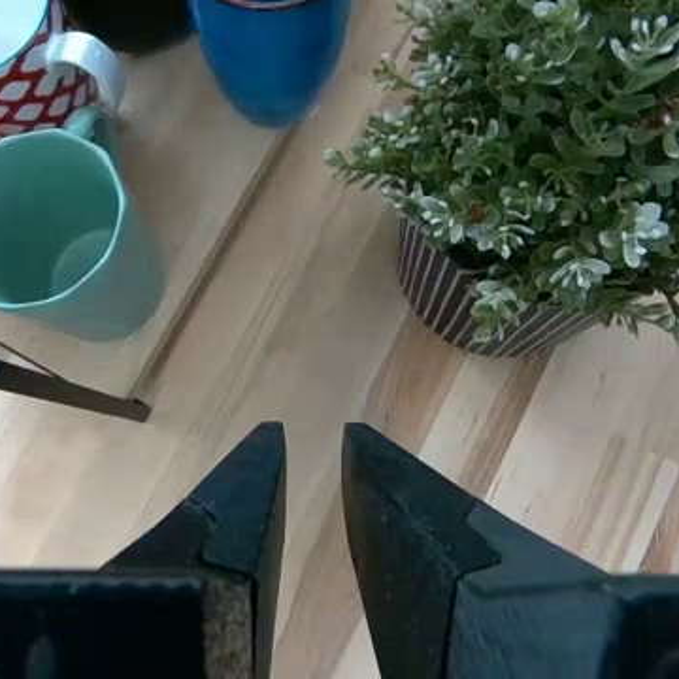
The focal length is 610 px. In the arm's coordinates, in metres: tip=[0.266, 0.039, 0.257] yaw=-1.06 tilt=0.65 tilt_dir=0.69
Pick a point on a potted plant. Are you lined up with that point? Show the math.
Potted plant: at (593, 161)
Where the gripper would land if lowered vertically: (344, 506)
Error right in the image ≈ 0.087 m
Error up in the image ≈ 0.100 m
Image right, in the arm's axes = (cos(yaw), sin(yaw)) = (cos(-1.06), sin(-1.06)) = (0.489, -0.872)
Image up, in the arm's axes = (-sin(yaw), cos(yaw)) = (0.872, 0.489)
Move = error right * image right + error up * image up = 0.087 * (0.489, -0.872) + 0.100 * (0.872, 0.489) = (0.130, -0.027) m
Goal = tip + move = (0.266, 0.039) + (0.130, -0.027) = (0.396, 0.012) m
Distance to move = sqrt(0.130^2 + (-0.027)^2) = 0.133 m
Lined up (within 0.02 m)? 0.133 >= 0.02, so no
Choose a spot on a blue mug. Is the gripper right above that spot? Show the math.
Blue mug: at (270, 38)
Where the gripper would land if lowered vertically: (344, 506)
Error right in the image ≈ -0.028 m
Error up in the image ≈ 0.229 m
Image right, in the arm's axes = (cos(yaw), sin(yaw)) = (cos(-1.06), sin(-1.06)) = (0.489, -0.872)
Image up, in the arm's axes = (-sin(yaw), cos(yaw)) = (0.872, 0.489)
Move = error right * image right + error up * image up = -0.028 * (0.489, -0.872) + 0.229 * (0.872, 0.489) = (0.186, 0.136) m
Goal = tip + move = (0.266, 0.039) + (0.186, 0.136) = (0.452, 0.175) m
Distance to move = sqrt(0.186^2 + 0.136^2) = 0.230 m
Lined up (within 0.02 m)? 0.230 >= 0.02, so no
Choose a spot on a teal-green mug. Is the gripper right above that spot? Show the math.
Teal-green mug: at (48, 246)
Where the gripper would land if lowered vertically: (344, 506)
Error right in the image ≈ -0.163 m
Error up in the image ≈ 0.142 m
Image right, in the arm's axes = (cos(yaw), sin(yaw)) = (cos(-1.06), sin(-1.06)) = (0.489, -0.872)
Image up, in the arm's axes = (-sin(yaw), cos(yaw)) = (0.872, 0.489)
Move = error right * image right + error up * image up = -0.163 * (0.489, -0.872) + 0.142 * (0.872, 0.489) = (0.044, 0.212) m
Goal = tip + move = (0.266, 0.039) + (0.044, 0.212) = (0.310, 0.251) m
Distance to move = sqrt(0.044^2 + 0.212^2) = 0.217 m
Lined up (within 0.02 m)? 0.217 >= 0.02, so no
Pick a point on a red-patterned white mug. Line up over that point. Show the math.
Red-patterned white mug: at (16, 68)
Where the gripper would land if lowered vertically: (344, 506)
Error right in the image ≈ -0.148 m
Error up in the image ≈ 0.199 m
Image right, in the arm's axes = (cos(yaw), sin(yaw)) = (cos(-1.06), sin(-1.06)) = (0.489, -0.872)
Image up, in the arm's axes = (-sin(yaw), cos(yaw)) = (0.872, 0.489)
Move = error right * image right + error up * image up = -0.148 * (0.489, -0.872) + 0.199 * (0.872, 0.489) = (0.101, 0.226) m
Goal = tip + move = (0.266, 0.039) + (0.101, 0.226) = (0.367, 0.265) m
Distance to move = sqrt(0.101^2 + 0.226^2) = 0.248 m
Lined up already (within 0.02 m)? 0.248 >= 0.02, so no
